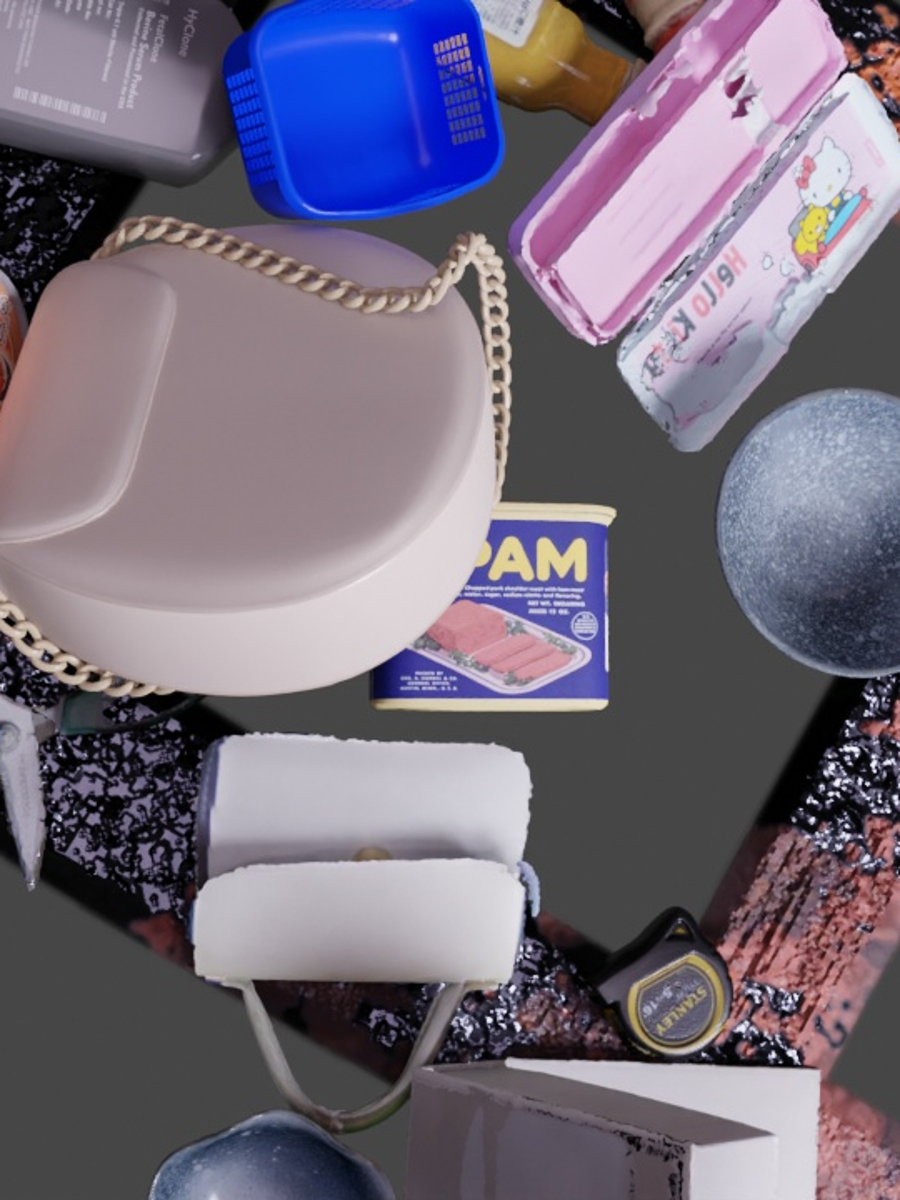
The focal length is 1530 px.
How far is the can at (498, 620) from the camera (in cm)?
70.9
